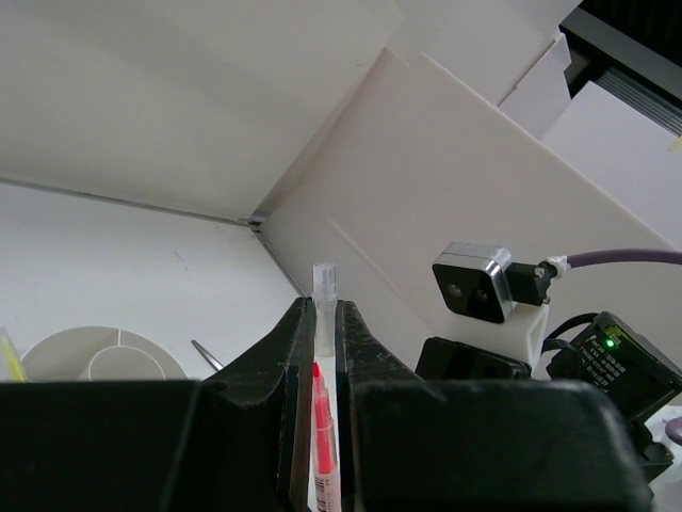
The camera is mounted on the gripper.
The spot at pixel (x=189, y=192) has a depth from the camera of 80 centimetres.
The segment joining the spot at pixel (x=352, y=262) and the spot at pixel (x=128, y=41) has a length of 58 centimetres.
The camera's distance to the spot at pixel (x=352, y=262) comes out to 93 centimetres.
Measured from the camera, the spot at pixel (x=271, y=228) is 106 centimetres away.
